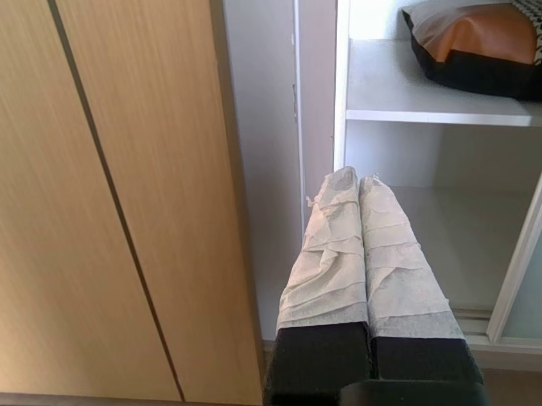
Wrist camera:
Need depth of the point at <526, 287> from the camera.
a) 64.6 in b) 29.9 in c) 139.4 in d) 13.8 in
b) 29.9 in
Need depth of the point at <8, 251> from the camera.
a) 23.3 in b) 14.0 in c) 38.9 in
a) 23.3 in
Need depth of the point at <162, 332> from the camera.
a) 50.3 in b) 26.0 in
b) 26.0 in
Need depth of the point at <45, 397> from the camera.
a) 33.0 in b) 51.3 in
a) 33.0 in
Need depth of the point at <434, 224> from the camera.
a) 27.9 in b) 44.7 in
b) 44.7 in
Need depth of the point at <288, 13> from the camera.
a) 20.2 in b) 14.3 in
a) 20.2 in
